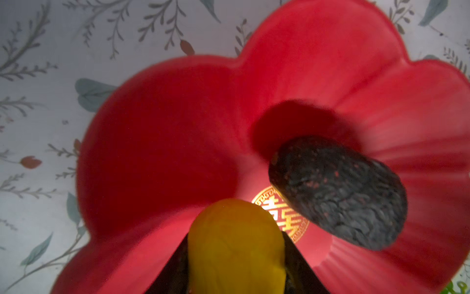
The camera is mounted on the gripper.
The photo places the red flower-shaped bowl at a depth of 8.8cm.
